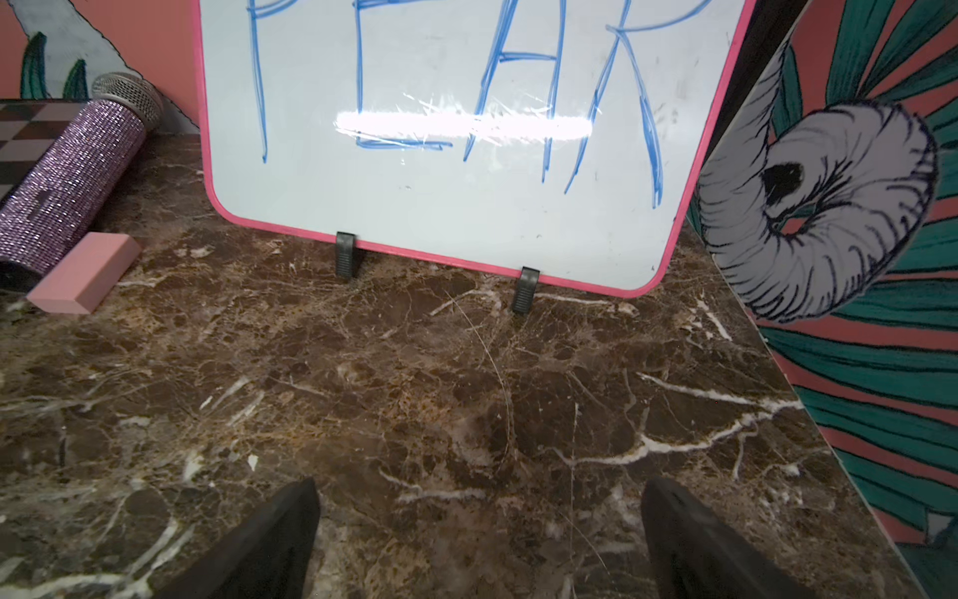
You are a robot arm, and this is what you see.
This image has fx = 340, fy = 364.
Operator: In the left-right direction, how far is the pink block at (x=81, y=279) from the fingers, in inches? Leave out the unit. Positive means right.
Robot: -10
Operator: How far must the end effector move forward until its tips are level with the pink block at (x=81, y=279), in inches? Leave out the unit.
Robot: 6
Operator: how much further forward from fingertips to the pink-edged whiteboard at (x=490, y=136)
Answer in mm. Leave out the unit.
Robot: 182
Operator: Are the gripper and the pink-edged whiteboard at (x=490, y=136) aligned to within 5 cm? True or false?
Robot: false
